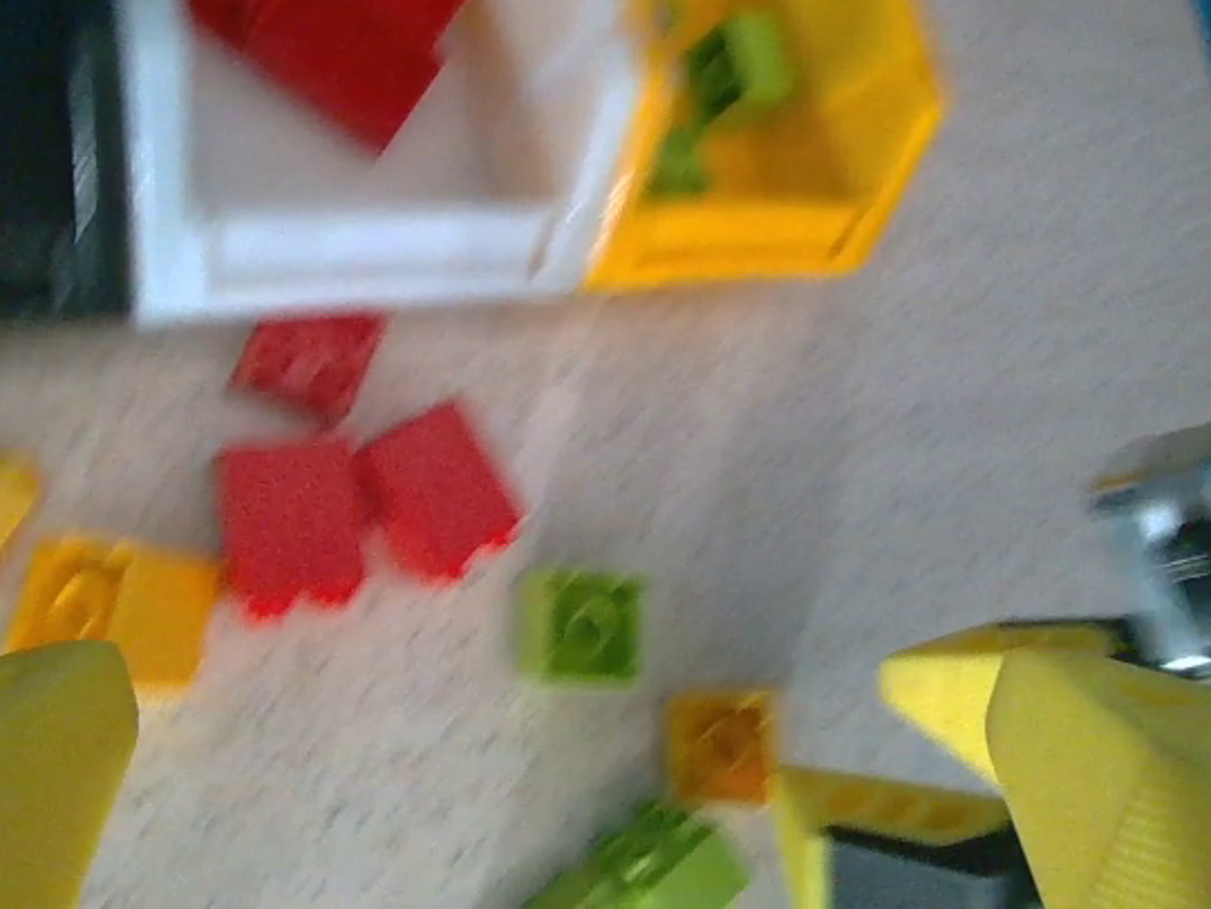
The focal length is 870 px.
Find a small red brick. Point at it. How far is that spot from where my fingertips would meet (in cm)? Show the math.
Where the fingertips would meet: at (557, 690), depth: about 9.3 cm
Small red brick: at (444, 504), depth: about 22.6 cm
Forward = object depth - fingertip depth = 22.6 - 9.3 = 13.3 cm
Right of the fingertips: about -2.8 cm
Down from the fingertips: about 0.1 cm
Straight-line distance = sqrt(forward^2 + right^2 + down^2) = sqrt(13.3^2 + (-2.8)^2 + 0.1^2) = 13.6 cm
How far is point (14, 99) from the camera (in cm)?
22.4
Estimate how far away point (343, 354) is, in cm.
23.5
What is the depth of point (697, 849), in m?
0.238
